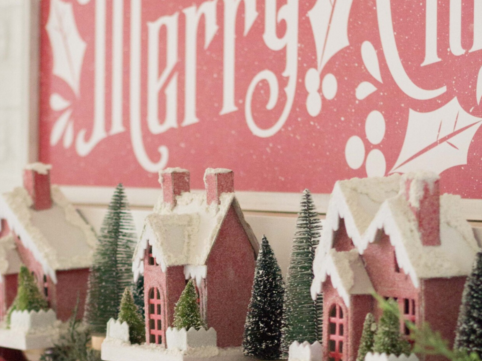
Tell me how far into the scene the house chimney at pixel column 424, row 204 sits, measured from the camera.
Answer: 144cm, roughly.
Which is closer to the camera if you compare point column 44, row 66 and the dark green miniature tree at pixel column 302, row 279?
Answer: I'd say the dark green miniature tree at pixel column 302, row 279.
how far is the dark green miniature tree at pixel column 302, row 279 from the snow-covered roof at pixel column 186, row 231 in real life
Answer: It comes to 18cm.
